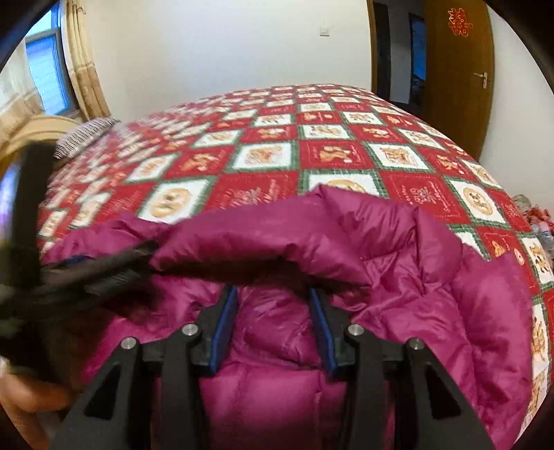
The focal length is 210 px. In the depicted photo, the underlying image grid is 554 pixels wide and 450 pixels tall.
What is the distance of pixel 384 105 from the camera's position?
1.631 feet

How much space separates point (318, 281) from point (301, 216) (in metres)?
0.040

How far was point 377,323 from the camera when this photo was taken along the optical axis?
10.0 centimetres

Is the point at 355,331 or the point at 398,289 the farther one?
the point at 398,289

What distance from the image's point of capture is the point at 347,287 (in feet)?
0.371

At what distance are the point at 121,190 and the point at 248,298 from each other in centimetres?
29.8

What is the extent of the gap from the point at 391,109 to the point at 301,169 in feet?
1.491

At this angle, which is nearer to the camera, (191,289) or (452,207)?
(191,289)

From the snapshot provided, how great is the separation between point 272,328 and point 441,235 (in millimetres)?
138

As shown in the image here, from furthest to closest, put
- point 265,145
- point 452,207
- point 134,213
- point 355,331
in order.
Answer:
point 265,145
point 134,213
point 452,207
point 355,331

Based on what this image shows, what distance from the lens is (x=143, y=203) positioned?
0.240 meters

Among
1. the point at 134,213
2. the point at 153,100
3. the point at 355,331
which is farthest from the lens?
the point at 153,100

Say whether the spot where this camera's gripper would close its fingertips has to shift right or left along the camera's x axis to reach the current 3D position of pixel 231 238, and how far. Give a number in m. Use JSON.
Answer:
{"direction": "left", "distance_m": 0.024}

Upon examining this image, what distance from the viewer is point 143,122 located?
75.2cm

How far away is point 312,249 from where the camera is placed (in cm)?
11.2

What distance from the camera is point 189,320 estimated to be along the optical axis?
0.119 meters

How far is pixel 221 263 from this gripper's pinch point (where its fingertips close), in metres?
0.038

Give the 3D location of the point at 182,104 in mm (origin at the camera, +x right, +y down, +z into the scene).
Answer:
(-460, -693, 886)

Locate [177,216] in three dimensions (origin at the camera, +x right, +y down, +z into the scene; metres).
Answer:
(-0.101, -0.023, 0.213)

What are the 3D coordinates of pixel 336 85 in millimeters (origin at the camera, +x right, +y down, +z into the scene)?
(303, -707, 771)

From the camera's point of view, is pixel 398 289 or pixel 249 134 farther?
pixel 249 134

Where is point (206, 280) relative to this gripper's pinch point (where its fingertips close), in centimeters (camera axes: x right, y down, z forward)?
(-4.3, -0.9, 0.3)

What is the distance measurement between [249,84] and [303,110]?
4.818 ft

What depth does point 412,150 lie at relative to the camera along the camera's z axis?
264 mm

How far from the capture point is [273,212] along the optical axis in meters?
0.132

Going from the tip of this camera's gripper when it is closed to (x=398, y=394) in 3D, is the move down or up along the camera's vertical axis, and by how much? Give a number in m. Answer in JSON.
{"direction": "down", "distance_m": 0.023}

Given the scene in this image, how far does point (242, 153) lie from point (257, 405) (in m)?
0.302
